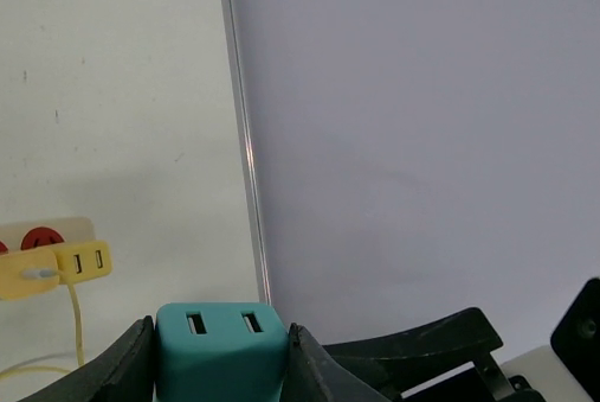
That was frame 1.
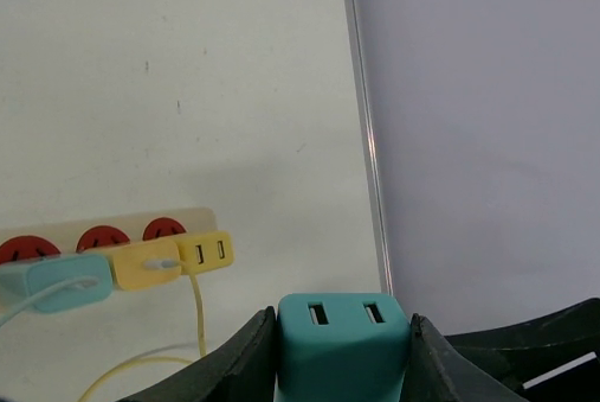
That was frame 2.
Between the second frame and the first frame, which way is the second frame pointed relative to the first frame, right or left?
left
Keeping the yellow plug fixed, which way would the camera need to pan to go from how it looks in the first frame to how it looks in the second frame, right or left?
left
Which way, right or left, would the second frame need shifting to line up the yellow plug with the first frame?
left
